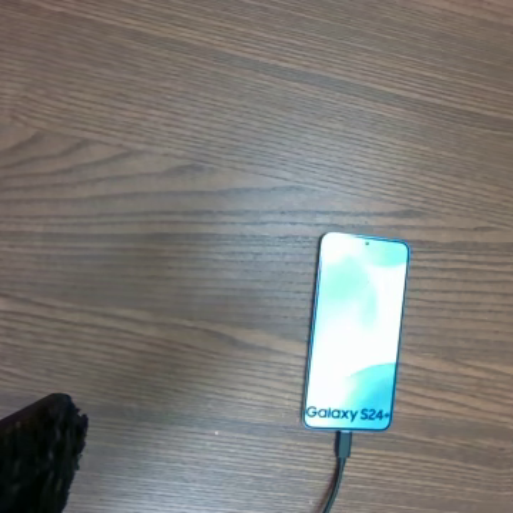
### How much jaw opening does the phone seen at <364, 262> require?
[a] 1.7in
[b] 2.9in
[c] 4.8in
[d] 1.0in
b

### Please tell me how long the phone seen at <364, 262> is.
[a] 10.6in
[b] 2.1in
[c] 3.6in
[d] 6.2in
d

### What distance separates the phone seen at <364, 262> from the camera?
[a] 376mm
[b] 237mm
a

